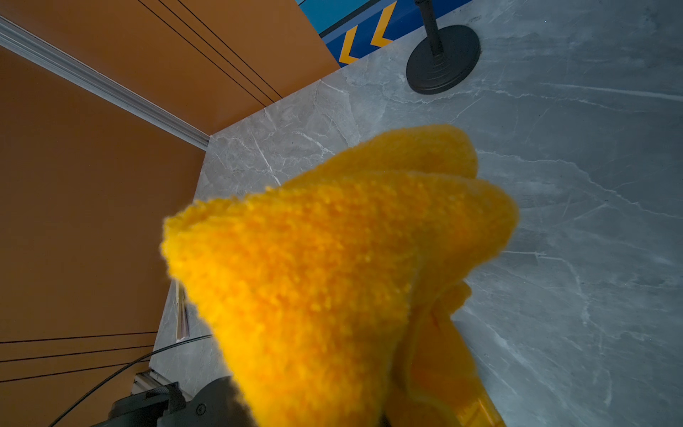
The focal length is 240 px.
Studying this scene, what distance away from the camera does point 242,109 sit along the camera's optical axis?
2.478 feet

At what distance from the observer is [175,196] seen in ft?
2.697

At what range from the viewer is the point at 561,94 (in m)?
0.298

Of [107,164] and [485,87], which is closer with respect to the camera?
[485,87]

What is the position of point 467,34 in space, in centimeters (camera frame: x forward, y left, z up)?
(37.9, -21.2, 25.7)

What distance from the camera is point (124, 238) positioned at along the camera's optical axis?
2.304ft

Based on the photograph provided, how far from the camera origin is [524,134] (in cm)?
30.9

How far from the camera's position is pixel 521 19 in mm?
353

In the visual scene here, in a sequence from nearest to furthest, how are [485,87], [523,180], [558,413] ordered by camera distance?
[558,413], [523,180], [485,87]

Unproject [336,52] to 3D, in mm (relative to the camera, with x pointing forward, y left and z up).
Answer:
(550, -5, 334)

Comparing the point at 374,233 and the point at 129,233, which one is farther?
the point at 129,233

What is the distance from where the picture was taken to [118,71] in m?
0.655

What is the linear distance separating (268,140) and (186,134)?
0.416 meters

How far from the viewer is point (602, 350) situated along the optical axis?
223 mm

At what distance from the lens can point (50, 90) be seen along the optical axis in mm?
609

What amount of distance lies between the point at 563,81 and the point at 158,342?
3.347 ft

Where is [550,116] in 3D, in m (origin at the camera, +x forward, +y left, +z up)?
(0.298, -0.270, 0.107)

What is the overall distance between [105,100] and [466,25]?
3.069 ft

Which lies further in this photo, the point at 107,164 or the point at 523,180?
the point at 107,164

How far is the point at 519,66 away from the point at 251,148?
2.014ft

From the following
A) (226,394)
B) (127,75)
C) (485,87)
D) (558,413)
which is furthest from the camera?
(127,75)

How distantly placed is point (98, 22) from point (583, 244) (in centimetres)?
93.5

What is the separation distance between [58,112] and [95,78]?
4.96 inches
